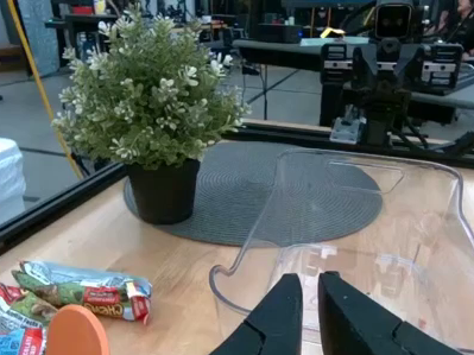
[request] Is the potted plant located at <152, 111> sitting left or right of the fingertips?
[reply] left
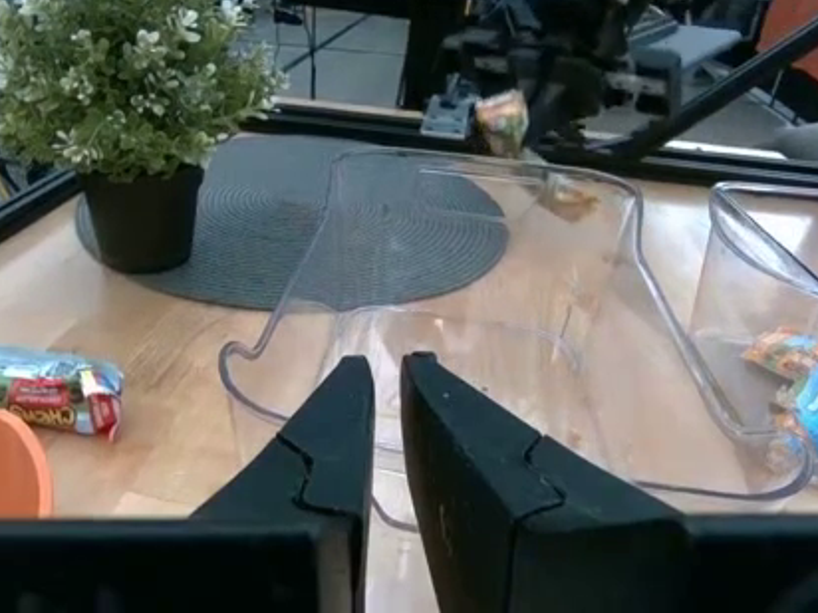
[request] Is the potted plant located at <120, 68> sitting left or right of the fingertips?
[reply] left
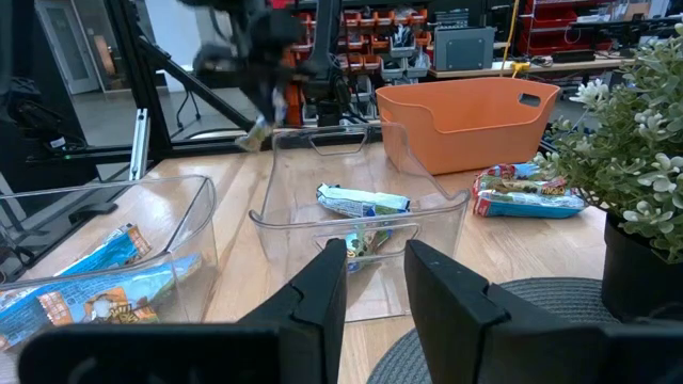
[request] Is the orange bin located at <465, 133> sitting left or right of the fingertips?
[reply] right
